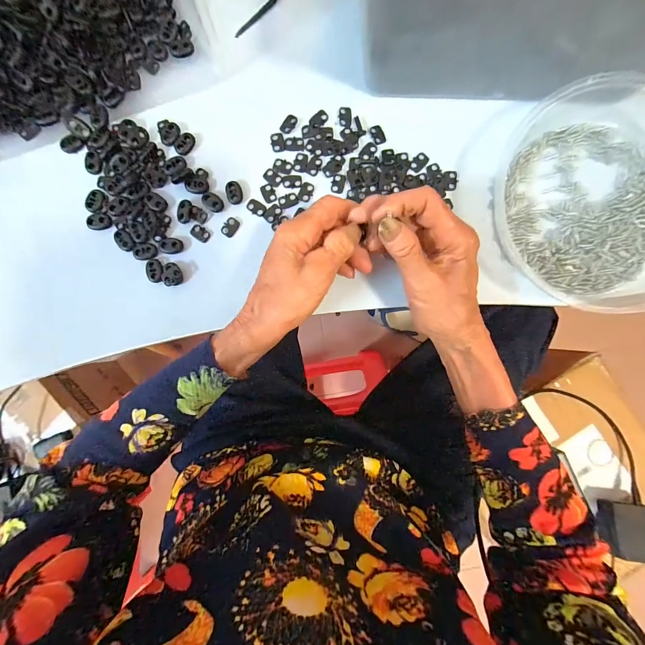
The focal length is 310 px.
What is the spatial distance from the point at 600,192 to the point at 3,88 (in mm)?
541

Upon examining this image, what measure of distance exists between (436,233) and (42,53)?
0.374 metres

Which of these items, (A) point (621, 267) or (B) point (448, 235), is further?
(A) point (621, 267)

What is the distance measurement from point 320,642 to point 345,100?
40.9 cm

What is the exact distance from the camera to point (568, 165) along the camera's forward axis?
0.286m

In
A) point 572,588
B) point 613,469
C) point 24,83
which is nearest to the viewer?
point 572,588

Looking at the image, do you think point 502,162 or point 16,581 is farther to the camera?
point 502,162

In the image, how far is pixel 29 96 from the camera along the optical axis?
0.279 meters

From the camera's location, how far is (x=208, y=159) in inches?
11.78

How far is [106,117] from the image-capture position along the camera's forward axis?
28.8cm

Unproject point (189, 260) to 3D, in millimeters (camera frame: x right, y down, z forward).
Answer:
(-127, -60, 299)

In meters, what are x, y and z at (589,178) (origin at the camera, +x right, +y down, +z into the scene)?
(0.242, -0.131, 0.283)

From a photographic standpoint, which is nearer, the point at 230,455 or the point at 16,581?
the point at 16,581

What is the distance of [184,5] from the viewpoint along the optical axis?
294mm

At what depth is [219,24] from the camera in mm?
300

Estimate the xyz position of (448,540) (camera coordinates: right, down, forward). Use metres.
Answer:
(0.148, 0.256, 0.365)

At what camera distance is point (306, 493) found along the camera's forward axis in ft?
1.004

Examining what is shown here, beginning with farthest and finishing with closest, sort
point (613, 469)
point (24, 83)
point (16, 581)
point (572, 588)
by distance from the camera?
1. point (613, 469)
2. point (24, 83)
3. point (572, 588)
4. point (16, 581)

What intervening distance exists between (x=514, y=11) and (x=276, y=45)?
0.704 feet

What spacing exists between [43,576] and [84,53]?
0.403 metres

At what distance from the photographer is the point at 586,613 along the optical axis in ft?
0.728

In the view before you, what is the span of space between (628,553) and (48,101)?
3.010 ft

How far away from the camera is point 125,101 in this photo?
0.291 m
